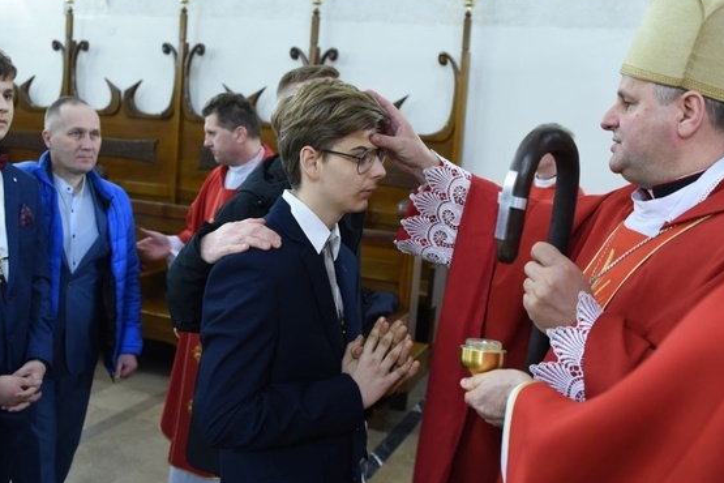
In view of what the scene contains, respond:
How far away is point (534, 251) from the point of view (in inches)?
54.4

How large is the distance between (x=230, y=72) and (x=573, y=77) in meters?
3.01

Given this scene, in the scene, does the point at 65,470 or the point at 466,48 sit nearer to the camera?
the point at 65,470

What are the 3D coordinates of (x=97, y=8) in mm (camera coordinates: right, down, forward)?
(-2622, -2307, 6557)

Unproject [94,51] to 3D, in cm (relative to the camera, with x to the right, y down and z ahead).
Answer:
(-266, -189, 659)

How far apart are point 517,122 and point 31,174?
149 inches

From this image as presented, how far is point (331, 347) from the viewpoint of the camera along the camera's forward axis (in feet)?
4.94

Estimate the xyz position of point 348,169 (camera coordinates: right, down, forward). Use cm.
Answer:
(-3, -17, 153)

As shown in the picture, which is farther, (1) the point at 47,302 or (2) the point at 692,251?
(1) the point at 47,302

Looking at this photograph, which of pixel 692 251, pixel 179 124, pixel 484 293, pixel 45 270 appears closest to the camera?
pixel 692 251

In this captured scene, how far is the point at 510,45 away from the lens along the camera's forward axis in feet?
17.1

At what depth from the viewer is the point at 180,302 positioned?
1.67 metres

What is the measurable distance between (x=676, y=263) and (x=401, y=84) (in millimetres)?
4402

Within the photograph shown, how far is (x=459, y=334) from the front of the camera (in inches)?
72.3

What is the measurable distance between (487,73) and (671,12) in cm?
386

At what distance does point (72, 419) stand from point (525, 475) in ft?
7.30

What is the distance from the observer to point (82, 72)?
263 inches

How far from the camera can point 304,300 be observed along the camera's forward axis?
1.43 m

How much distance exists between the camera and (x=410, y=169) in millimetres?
1960

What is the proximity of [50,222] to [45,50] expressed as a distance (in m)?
5.16

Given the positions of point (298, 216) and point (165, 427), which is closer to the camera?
point (298, 216)

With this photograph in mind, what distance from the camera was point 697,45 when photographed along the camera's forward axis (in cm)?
148

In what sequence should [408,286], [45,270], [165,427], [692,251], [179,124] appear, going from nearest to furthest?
[692,251] < [45,270] < [165,427] < [408,286] < [179,124]
